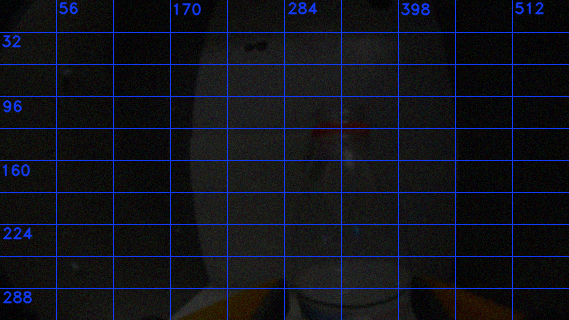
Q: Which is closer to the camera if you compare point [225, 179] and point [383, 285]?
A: Point [383, 285] is nearer the lens.
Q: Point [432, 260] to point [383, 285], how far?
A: approx 23.6 centimeters
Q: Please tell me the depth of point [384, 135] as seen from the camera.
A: It's roughly 27.8 centimeters from the lens.
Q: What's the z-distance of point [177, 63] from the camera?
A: Roughly 29.2 centimeters from the viewpoint.
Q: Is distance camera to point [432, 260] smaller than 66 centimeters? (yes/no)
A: yes
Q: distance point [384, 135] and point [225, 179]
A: 20.6 centimeters
